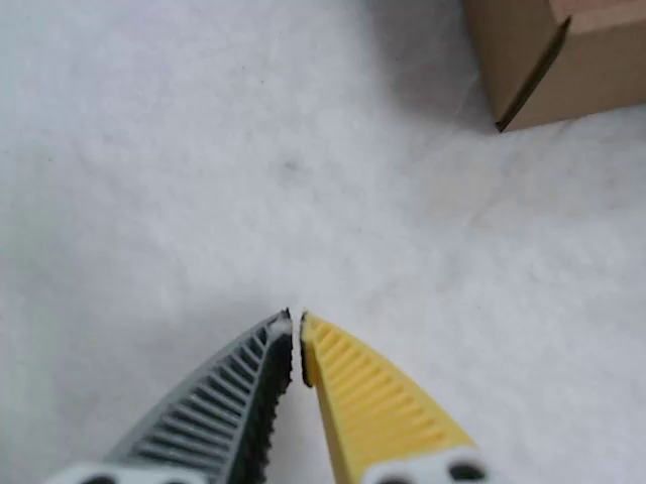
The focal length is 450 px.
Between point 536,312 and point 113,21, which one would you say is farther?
point 113,21

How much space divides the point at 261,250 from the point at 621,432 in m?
0.14

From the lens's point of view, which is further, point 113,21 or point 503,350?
point 113,21

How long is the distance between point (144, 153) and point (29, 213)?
5.1 centimetres

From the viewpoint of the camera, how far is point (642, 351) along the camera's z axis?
0.15 m

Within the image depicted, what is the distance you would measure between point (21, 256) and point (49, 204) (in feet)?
0.07

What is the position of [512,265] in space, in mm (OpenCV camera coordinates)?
(66, 8, 160)

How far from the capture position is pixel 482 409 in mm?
152

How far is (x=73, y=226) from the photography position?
178 millimetres

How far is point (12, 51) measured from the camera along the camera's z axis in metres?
0.19

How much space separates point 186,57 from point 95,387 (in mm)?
132

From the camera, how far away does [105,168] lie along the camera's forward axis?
0.18 metres

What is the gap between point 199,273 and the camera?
0.17 meters

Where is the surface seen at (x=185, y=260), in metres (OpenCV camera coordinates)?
(-0.052, 0.007, 0.172)

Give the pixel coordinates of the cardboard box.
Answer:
(565, 71)

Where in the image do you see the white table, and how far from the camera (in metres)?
(202, 151), 0.178 metres

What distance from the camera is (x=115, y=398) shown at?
16.5 cm

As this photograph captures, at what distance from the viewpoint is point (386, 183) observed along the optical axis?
170 millimetres
